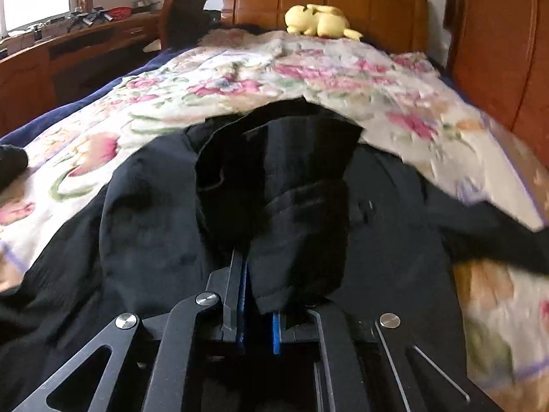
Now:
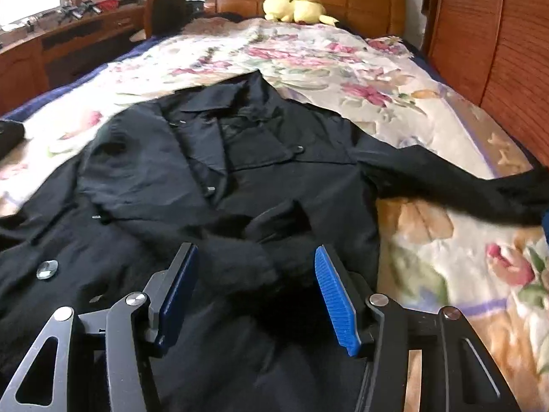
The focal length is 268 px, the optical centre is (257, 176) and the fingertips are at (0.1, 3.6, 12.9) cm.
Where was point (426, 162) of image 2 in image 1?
[496, 224]
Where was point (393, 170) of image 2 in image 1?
[467, 233]
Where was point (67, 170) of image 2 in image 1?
[82, 231]
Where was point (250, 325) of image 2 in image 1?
out of view
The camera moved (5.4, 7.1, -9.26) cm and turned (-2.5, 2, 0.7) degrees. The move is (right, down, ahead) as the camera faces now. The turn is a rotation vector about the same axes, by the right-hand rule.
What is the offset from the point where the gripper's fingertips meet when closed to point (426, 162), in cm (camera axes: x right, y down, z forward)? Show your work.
Match in image 1: (496, 224)
Lens distortion: too large to triangulate
Estimated depth ≈ 28.6 cm
Right of the camera ≈ 21.2 cm
Down from the camera ≈ -1.7 cm
Offset = (right, down, depth) − fingertips = (21.2, -1.7, 28.6) − (0.1, 3.6, 12.9) = (21.1, -5.3, 15.7) cm
Is that point where the fingertips would close? no
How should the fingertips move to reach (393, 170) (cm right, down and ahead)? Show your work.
Match in image 1: (467, 233)
Lens distortion: too large to triangulate
Estimated depth ≈ 28.6 cm
Right of the camera ≈ 16.1 cm
Down from the camera ≈ -0.8 cm
Offset = (right, down, depth) − fingertips = (16.1, -0.8, 28.6) − (0.1, 3.6, 12.9) = (16.0, -4.4, 15.7) cm
Is that point where the fingertips would close? no
